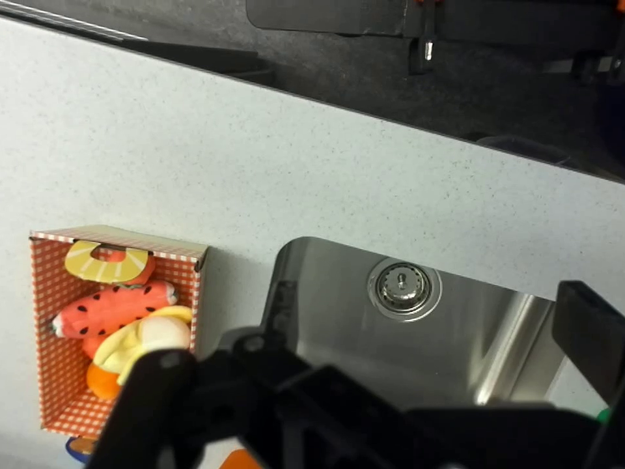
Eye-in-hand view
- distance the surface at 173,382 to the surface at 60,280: 520 mm
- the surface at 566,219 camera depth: 523 mm
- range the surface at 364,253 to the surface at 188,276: 270 mm
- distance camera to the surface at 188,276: 601 mm
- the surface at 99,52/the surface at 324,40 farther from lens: the surface at 324,40
